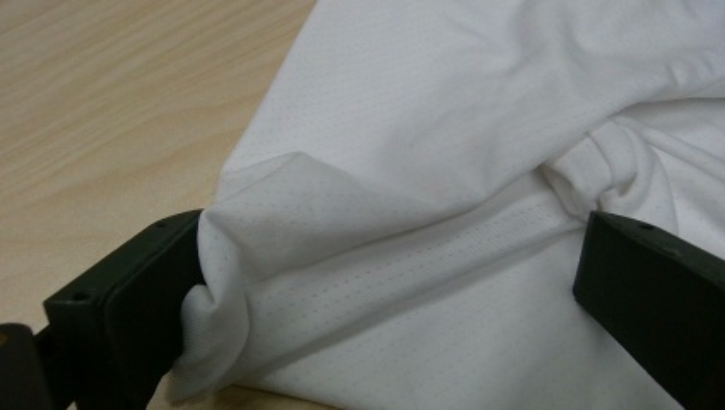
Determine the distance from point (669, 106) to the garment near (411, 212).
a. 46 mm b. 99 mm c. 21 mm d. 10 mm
b
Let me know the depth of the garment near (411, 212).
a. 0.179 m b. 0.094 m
b
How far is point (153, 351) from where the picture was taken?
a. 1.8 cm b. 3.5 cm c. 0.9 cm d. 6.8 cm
d
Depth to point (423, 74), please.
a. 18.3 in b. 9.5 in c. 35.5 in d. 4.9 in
d
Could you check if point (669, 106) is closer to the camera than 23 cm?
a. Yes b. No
a
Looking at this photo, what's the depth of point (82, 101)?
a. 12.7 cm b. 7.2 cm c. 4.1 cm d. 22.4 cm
a
